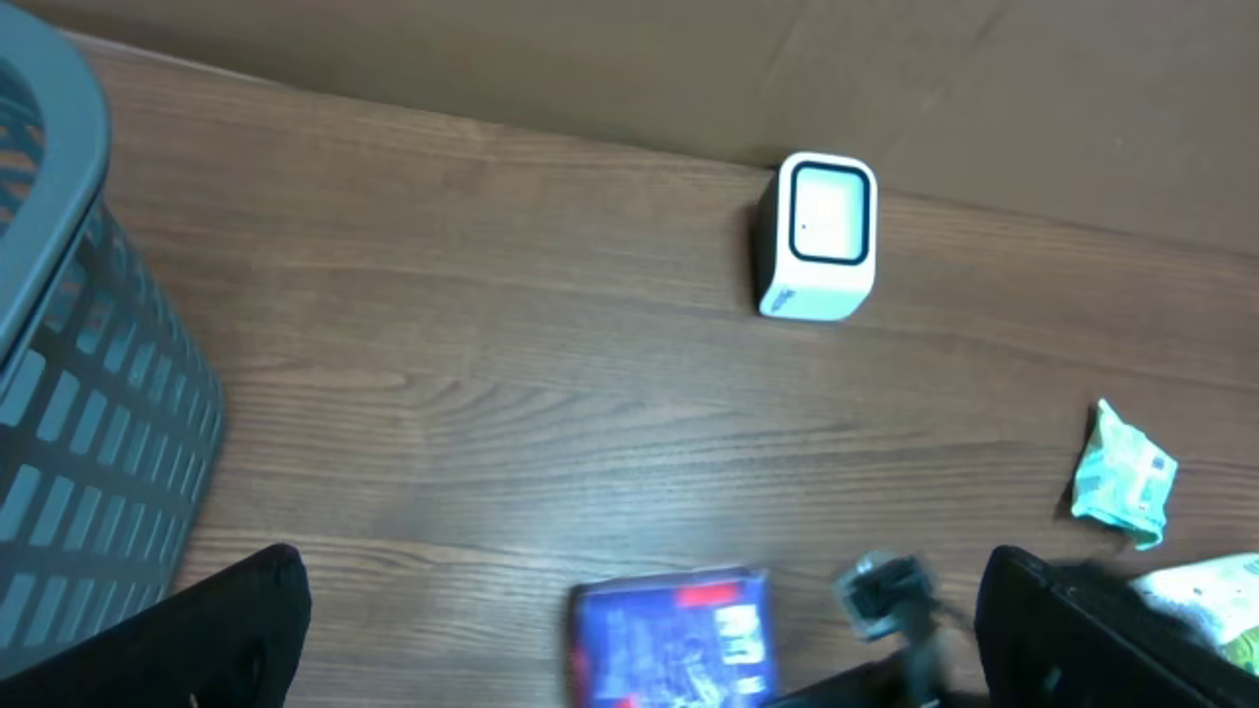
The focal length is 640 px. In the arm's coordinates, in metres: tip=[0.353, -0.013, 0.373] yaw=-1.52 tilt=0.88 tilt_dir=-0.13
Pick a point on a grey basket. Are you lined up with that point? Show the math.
Grey basket: pixel (111, 392)
Spot straight below the gripper: (507, 616)
Offset right in the picture: about -0.193 m
Offset up in the picture: about 0.089 m
Picture right, in the arm's axes = (cos(yaw), sin(yaw)) = (cos(-1.52), sin(-1.52)) = (0.051, -0.999)
Picture up, in the arm's axes = (-sin(yaw), cos(yaw)) = (0.999, 0.051)
Move = offset right * picture right + offset up * picture up = -0.193 * (0.051, -0.999) + 0.089 * (0.999, 0.051) = (0.079, 0.197) m
Goal = tip + move = (0.353, -0.013) + (0.079, 0.197) = (0.432, 0.184) m
Distance to move = sqrt(0.079^2 + 0.197^2) = 0.212 m
Lined up (within 0.02 m)? 0.212 >= 0.02, so no
